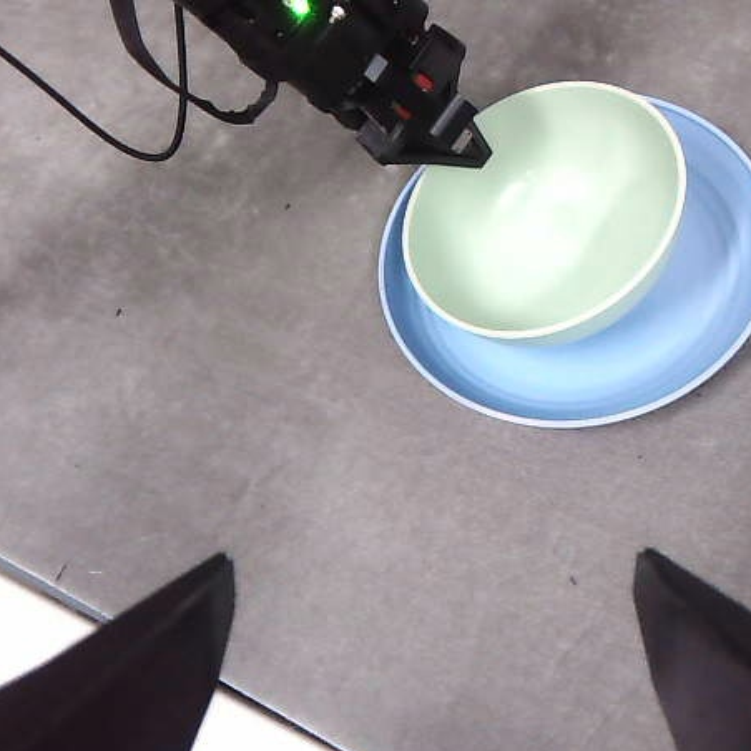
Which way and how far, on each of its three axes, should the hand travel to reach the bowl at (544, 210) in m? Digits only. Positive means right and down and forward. (0.060, -0.019, 0.316)
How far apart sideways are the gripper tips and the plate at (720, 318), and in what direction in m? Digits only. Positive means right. 0.140
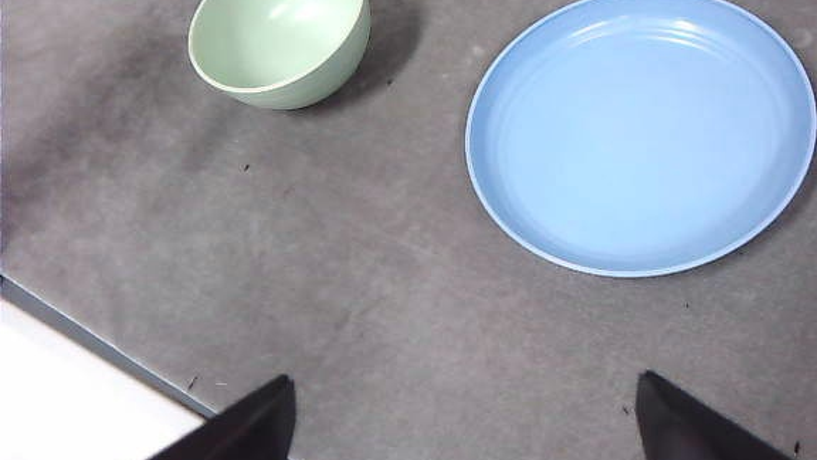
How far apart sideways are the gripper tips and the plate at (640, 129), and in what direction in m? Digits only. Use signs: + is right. 0.109
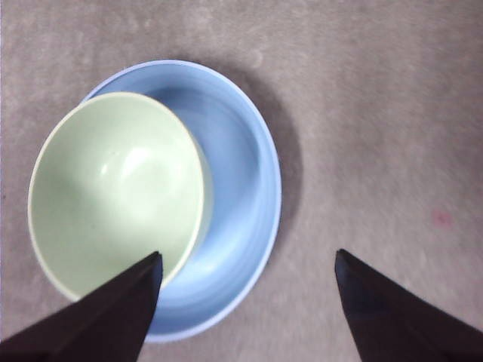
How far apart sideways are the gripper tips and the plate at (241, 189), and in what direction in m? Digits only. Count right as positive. -0.005
